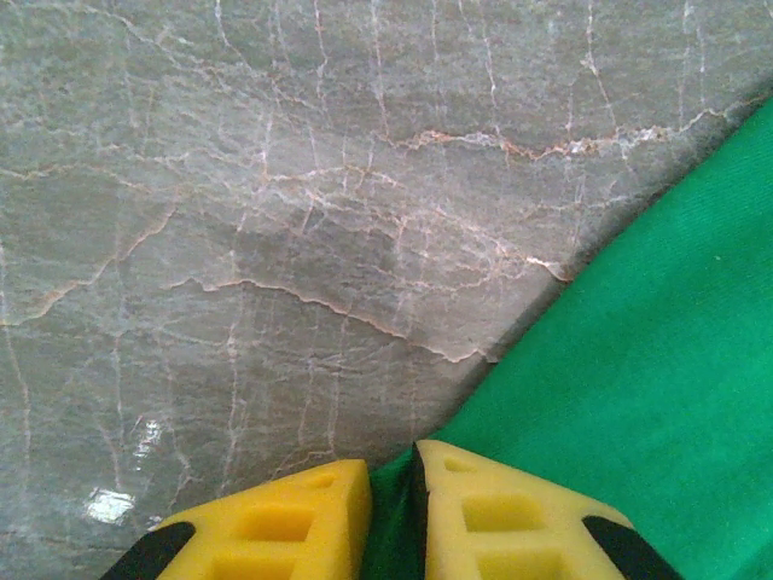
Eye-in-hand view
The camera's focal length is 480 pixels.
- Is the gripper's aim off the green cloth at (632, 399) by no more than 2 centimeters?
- no
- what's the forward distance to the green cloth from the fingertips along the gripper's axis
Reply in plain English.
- About 0.6 centimeters, forward only.
